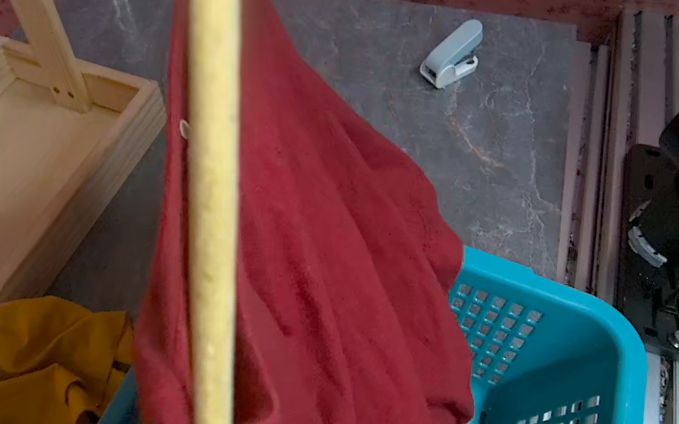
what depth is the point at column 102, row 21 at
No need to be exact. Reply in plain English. The estimated depth of the point at column 102, row 21 from the camera is 65 cm.
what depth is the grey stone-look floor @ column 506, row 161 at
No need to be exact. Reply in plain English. The grey stone-look floor @ column 506, row 161 appears at a camera distance of 56 cm.
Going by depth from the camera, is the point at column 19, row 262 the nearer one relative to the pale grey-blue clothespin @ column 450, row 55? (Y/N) Y
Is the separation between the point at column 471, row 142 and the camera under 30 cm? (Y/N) N
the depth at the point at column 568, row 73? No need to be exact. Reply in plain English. Looking through the camera, the point at column 568, row 73 is about 64 cm away.
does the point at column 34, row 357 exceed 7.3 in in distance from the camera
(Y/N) Y
